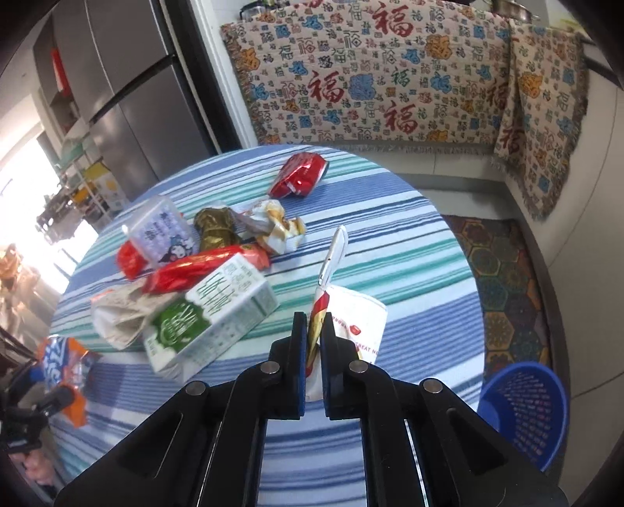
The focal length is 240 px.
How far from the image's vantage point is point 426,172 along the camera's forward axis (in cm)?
87.5

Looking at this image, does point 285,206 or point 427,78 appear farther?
point 427,78

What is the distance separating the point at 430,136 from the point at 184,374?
3.127ft

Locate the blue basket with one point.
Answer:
[523, 413]

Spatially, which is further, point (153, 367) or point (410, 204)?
point (410, 204)

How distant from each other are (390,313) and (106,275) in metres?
0.412

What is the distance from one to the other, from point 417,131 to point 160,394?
0.964 meters

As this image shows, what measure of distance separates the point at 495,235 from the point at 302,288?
91.6cm

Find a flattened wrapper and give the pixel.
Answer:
(332,257)

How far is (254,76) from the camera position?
2.190 feet

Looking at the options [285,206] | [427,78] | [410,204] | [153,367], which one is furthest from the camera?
[427,78]

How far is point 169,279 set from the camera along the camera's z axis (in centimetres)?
19.4

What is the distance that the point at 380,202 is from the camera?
268mm

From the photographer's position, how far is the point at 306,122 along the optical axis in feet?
2.600

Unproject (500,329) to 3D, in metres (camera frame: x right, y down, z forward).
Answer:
(0.573, 0.212, 0.536)

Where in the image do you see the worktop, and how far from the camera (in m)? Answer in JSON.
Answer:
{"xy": [390, 242], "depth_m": 0.228}

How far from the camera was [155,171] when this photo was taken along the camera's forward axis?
105.1cm

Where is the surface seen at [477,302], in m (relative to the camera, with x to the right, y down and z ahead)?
(0.145, 0.038, 0.170)

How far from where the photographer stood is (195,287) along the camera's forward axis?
18.2 centimetres

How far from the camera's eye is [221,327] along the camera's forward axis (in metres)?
0.166
